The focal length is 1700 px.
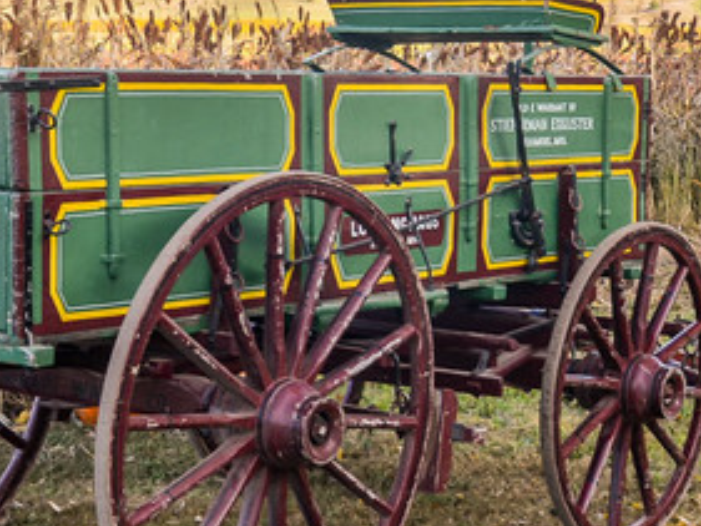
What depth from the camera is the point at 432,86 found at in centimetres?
548

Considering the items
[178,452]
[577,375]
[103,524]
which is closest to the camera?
[103,524]

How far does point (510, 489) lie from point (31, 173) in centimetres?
297

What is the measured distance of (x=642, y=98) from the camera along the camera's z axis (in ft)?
21.8

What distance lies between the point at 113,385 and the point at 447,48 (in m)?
7.86

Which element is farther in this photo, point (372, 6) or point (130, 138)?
point (372, 6)

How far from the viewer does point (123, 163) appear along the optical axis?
4.52 metres

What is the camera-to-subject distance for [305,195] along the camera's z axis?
467 cm

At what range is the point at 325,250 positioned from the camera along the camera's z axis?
4764 mm

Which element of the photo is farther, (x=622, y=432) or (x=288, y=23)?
(x=288, y=23)

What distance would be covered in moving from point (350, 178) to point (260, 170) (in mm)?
395

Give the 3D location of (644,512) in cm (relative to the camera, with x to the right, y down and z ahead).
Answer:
(106, 89, 610)

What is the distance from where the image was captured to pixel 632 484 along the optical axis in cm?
685

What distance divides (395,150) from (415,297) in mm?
585

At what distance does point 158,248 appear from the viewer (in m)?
4.64

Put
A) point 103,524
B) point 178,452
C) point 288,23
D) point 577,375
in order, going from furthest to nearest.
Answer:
point 288,23, point 178,452, point 577,375, point 103,524

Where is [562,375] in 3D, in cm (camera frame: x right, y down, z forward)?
(69, 36, 549)

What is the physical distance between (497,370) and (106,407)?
1.81 meters

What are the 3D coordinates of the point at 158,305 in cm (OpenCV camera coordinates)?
(-47, 10, 420)

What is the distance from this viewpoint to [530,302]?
641cm

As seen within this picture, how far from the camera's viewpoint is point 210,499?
639cm

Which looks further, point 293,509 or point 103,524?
point 293,509

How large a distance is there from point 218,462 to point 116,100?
3.23ft
